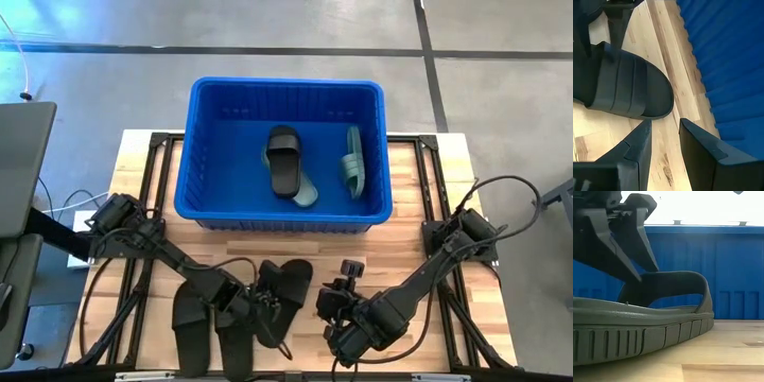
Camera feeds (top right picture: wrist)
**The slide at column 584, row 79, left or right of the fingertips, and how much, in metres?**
0.101 to the left

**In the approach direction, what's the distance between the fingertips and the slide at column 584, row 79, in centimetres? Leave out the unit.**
13.3

